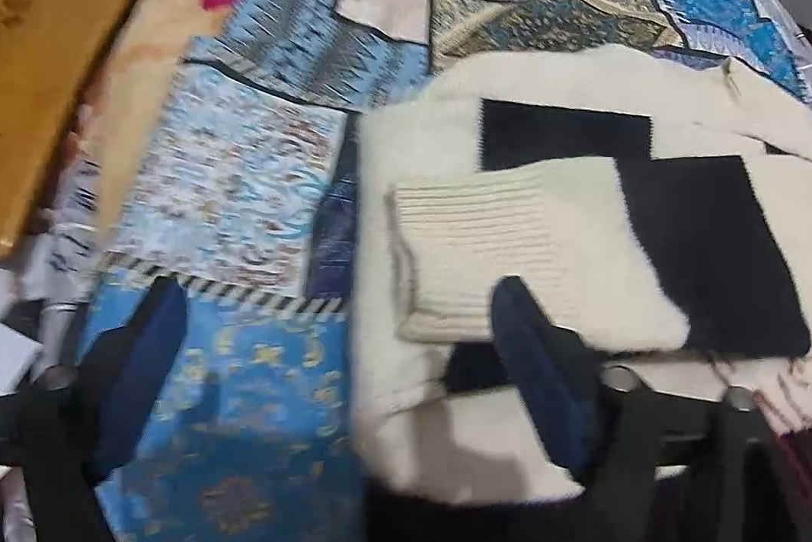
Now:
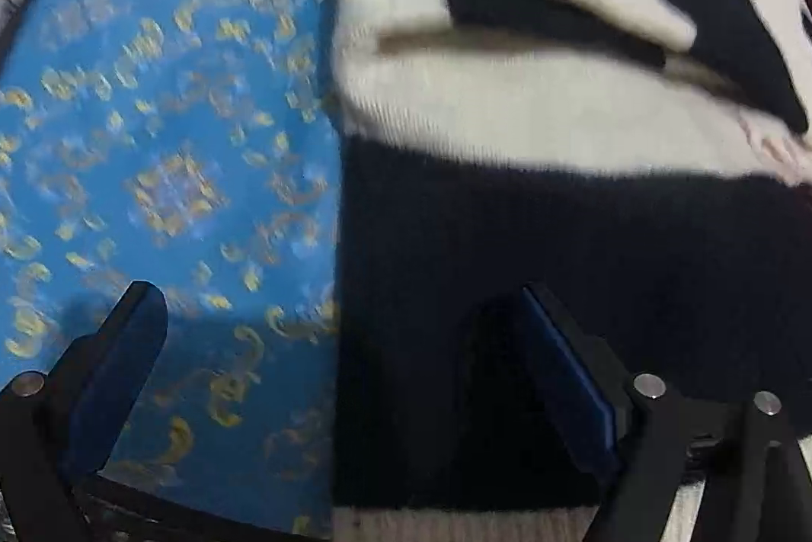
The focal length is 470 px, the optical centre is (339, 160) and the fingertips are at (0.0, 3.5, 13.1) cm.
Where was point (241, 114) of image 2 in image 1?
[279, 441]
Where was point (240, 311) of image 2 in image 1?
out of view
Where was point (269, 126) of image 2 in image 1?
[304, 453]
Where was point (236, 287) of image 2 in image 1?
out of view
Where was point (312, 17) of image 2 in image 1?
[335, 342]
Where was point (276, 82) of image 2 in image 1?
[308, 413]
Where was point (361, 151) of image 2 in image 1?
[378, 490]
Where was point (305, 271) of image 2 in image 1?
out of view
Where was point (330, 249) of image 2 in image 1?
out of view
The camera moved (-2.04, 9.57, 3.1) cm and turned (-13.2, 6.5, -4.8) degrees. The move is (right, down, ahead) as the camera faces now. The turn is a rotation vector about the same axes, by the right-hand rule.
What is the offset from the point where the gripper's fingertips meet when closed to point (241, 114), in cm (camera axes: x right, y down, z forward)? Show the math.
Match in image 1: (279, 441)
Lens distortion: too large to triangulate
Depth by eye ≈ 17.2 cm
Right of the camera = (x − centre x) × depth / focal length = (241 − 339) × 17.2 / 470 = -3.6 cm
Down from the camera = (y − centre y) × depth / focal length = (114 − 160) × 17.2 / 470 = -1.7 cm
Offset = (right, down, depth) − fingertips = (-3.6, -1.7, 17.2) − (0.0, 3.5, 13.1) = (-3.6, -5.2, 4.1) cm
Between the fingers? no
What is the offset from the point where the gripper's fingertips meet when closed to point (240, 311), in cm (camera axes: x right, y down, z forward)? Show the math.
Match in image 1: out of view, so can't triangulate
Depth by eye ≈ 13.7 cm
Right of the camera ≈ -3.1 cm
Down from the camera ≈ 4.6 cm
Offset = (right, down, depth) − fingertips = (-3.1, 4.6, 13.7) − (0.0, 3.5, 13.1) = (-3.1, 1.1, 0.6) cm
Between the fingers? maybe
